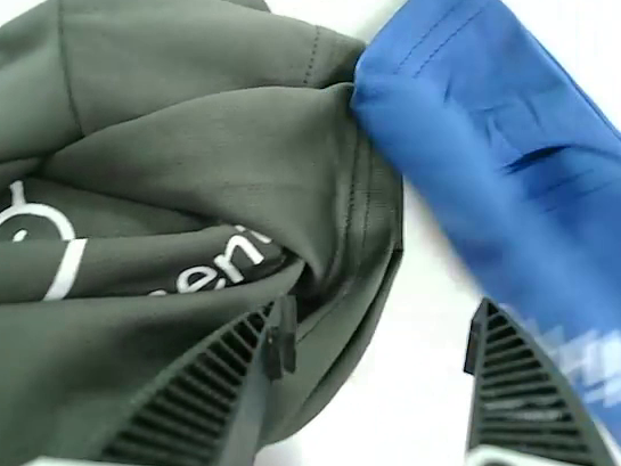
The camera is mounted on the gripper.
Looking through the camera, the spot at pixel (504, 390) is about 9.4 centimetres away.
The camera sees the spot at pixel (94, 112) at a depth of 14.4 centimetres.
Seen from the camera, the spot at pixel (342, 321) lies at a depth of 17.3 centimetres.
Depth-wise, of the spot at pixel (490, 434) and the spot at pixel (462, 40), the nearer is the spot at pixel (490, 434).
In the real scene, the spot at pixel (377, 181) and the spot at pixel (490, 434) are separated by 11.2 centimetres, point to point.
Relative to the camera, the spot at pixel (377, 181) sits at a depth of 18.3 centimetres.
